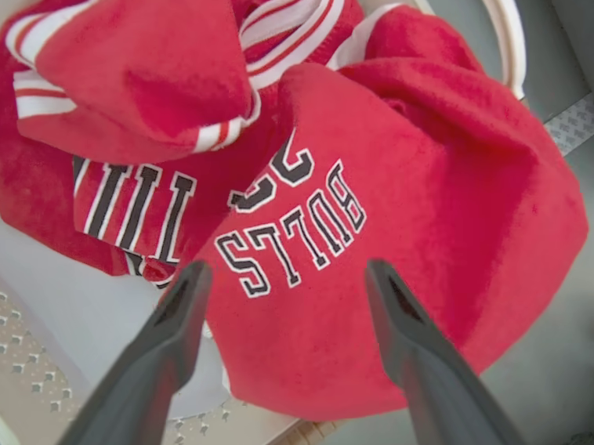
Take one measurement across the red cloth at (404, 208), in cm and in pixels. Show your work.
Actual size: about 15.0 cm
Opposite edges: (210, 325), (541, 126)
Apparent size = sqrt((541 - 210)^2 + (325 - 126)^2) = 386 px
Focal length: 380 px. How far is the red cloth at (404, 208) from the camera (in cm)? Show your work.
Depth = focal length * actual size / apparent size = 380 * 15.0 / 386 = 14.8 cm
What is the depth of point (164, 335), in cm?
8.0
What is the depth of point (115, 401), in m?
0.065
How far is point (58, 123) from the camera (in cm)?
15.7
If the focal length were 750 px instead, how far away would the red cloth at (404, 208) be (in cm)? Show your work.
Depth = focal length * actual size / apparent size = 750 * 15.0 / 386 = 29.1 cm
